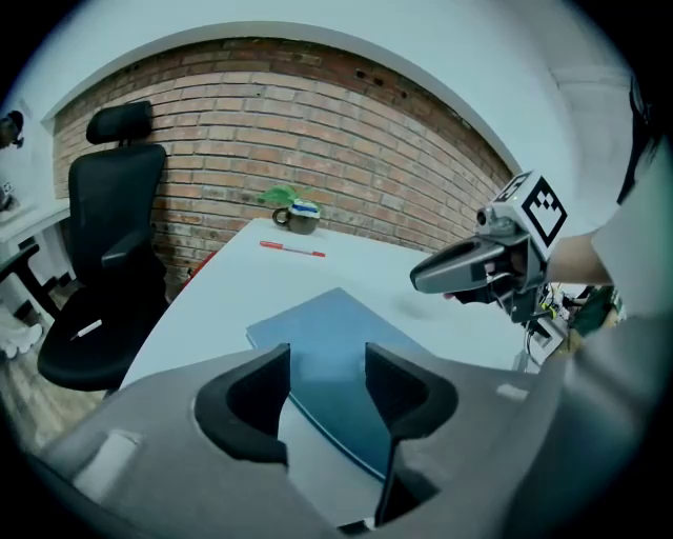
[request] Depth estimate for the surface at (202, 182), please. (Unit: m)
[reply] It's roughly 0.480 m from the lens.
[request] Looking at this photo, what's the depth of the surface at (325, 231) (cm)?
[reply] Depth: 53.2 cm.
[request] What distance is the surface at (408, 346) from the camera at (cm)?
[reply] 17.4 cm from the camera.
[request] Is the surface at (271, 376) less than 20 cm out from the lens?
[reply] Yep.
